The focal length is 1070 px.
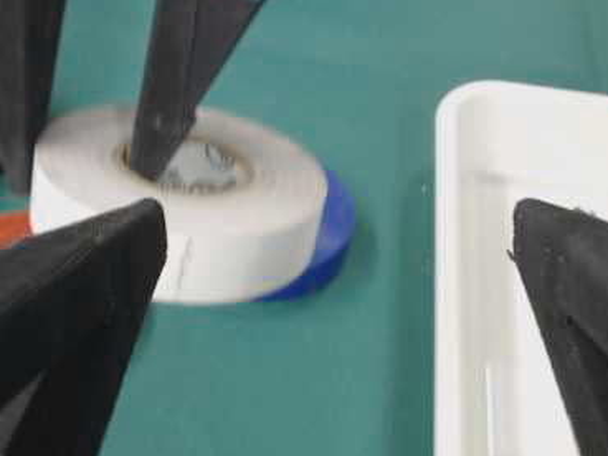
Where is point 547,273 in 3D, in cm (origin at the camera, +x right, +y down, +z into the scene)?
(3.2, 0.6, 14.0)

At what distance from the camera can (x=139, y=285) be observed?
144 millimetres

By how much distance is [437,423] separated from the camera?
0.369 m

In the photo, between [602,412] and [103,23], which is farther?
[103,23]

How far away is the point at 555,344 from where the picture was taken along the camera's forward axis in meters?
0.139

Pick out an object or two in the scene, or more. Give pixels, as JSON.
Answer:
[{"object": "blue roll", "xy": [329, 230]}]

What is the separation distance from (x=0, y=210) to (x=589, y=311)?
38.0 centimetres

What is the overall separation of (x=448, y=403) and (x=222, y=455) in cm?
8.6

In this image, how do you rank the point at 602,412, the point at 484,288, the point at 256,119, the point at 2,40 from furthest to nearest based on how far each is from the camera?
the point at 256,119 > the point at 484,288 > the point at 2,40 > the point at 602,412

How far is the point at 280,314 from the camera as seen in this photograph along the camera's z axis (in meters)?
0.441

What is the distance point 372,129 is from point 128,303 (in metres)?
0.391

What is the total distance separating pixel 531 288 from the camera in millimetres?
152

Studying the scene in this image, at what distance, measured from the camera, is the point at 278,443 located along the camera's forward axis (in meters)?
0.400

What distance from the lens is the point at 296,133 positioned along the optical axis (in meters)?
0.514

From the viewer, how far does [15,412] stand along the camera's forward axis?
12.5cm

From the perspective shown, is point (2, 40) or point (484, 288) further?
point (484, 288)

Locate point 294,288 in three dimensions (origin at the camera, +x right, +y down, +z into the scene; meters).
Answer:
(-0.004, 0.025, 0.442)

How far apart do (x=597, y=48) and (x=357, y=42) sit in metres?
0.136
